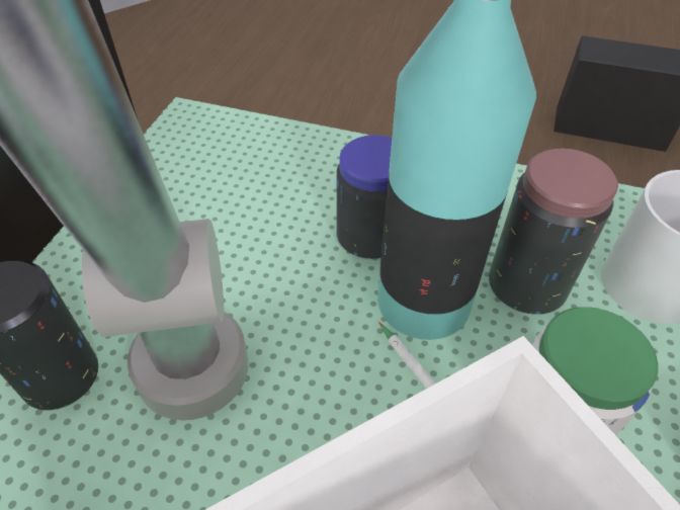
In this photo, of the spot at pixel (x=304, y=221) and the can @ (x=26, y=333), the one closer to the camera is the can @ (x=26, y=333).
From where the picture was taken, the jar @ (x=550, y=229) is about 451 millimetres away.
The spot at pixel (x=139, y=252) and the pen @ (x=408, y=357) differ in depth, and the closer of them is the spot at pixel (x=139, y=252).
